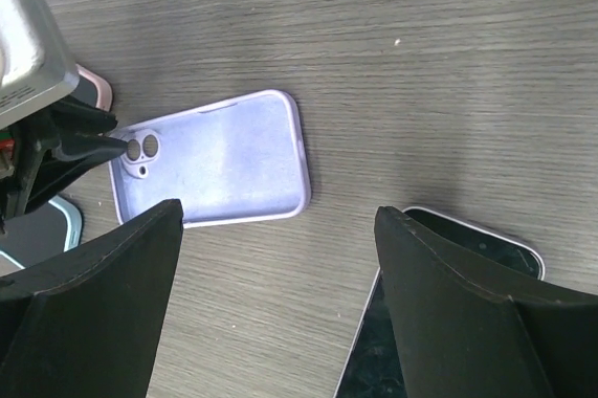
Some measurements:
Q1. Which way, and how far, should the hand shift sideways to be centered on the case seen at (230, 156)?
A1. Left: 1.3 in

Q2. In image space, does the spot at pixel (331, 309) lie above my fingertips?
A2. No

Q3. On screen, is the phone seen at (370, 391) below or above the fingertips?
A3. Below

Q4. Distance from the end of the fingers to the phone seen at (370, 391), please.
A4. 5.5 in

